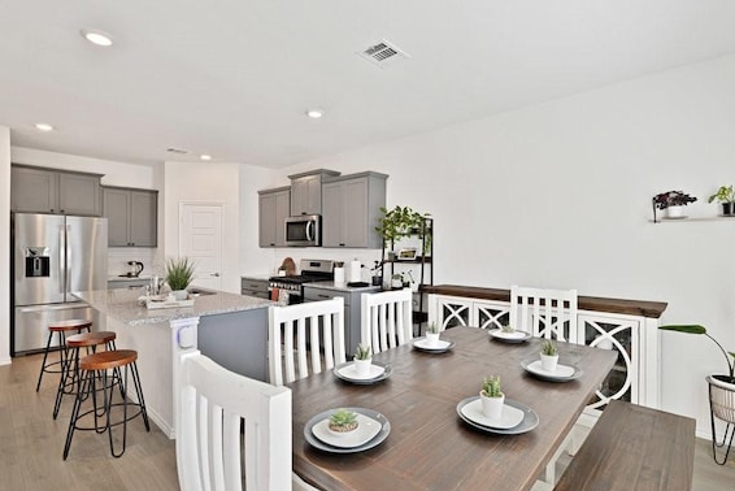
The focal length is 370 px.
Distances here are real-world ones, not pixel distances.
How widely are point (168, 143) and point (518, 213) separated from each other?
4406mm

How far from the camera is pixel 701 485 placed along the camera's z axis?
2077 mm

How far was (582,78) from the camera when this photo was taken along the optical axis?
291 cm

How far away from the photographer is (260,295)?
5.76 meters

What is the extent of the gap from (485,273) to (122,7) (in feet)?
11.4

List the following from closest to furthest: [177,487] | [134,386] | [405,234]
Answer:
[177,487] < [134,386] < [405,234]

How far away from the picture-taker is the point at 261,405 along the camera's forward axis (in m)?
0.79

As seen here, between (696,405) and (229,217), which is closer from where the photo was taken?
(696,405)

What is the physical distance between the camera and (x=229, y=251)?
613cm

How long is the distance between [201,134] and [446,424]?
176 inches

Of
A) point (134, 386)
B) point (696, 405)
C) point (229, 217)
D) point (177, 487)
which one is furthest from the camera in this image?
point (229, 217)

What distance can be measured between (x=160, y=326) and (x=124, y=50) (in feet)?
6.40

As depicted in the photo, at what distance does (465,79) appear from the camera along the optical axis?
2992 millimetres

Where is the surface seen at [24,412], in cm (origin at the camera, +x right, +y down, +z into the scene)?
(-280, 137, 313)

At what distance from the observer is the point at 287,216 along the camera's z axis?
19.1 ft

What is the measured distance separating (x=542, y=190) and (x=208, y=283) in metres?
5.05

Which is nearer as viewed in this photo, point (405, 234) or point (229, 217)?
point (405, 234)

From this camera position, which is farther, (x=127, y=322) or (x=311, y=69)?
(x=311, y=69)

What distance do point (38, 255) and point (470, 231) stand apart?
5252mm

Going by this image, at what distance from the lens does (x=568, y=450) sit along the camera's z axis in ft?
8.18

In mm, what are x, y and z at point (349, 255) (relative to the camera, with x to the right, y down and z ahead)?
(-234, 141, 5209)

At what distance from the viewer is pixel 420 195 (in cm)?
439

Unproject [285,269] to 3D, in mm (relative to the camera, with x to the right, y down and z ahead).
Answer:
(-1319, 394, 6056)
